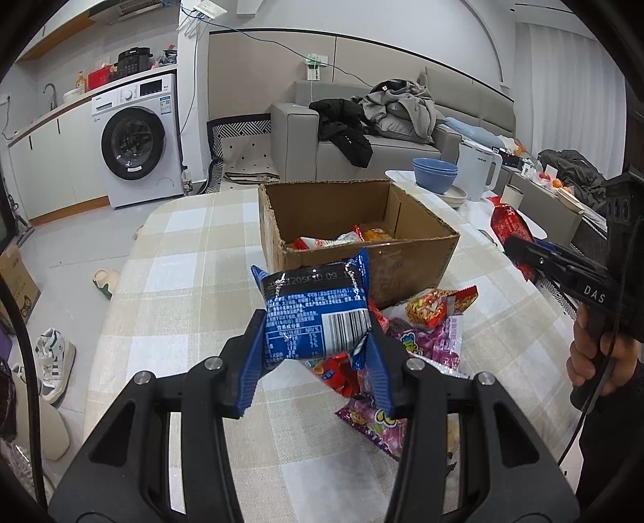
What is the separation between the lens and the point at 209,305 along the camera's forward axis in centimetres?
36.1

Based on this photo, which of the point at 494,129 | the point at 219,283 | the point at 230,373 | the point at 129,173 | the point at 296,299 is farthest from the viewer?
the point at 494,129

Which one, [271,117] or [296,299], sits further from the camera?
[271,117]

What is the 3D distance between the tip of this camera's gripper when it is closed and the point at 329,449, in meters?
0.196

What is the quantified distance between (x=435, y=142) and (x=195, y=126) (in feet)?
7.419

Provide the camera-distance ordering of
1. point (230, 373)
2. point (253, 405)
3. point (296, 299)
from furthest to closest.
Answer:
1. point (253, 405)
2. point (296, 299)
3. point (230, 373)

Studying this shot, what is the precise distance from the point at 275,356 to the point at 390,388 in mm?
54

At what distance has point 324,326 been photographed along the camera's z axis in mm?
109

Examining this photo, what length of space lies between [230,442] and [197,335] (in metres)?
0.163

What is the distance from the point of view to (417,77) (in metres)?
2.317

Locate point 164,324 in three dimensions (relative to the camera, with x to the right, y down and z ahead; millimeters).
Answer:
(-231, 109, 319)

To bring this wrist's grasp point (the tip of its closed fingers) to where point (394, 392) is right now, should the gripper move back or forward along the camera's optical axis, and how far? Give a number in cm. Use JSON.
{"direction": "back", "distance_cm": 6.1}

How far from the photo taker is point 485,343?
31.9 centimetres

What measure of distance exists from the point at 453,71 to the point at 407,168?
2095 millimetres

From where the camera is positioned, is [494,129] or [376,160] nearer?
[376,160]

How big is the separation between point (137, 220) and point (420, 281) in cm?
208.9

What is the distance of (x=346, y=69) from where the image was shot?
2.155 metres

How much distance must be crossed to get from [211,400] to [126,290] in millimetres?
434

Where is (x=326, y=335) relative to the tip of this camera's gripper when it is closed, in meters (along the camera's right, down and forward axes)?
(0.005, 0.002, -0.023)

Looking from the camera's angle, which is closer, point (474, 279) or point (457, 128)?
point (474, 279)

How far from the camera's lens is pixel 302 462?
0.636 ft

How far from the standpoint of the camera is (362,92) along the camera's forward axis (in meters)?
2.236

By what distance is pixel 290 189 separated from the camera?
41.9 centimetres

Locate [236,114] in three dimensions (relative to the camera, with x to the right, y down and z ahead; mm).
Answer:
(-820, -1461, 2195)

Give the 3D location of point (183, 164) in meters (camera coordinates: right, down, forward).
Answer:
(-1.123, -0.770, 1.814)

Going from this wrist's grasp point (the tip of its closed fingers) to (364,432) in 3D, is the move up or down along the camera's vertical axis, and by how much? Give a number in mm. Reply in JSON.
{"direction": "down", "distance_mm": 158}

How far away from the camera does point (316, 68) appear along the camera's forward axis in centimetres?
207.1
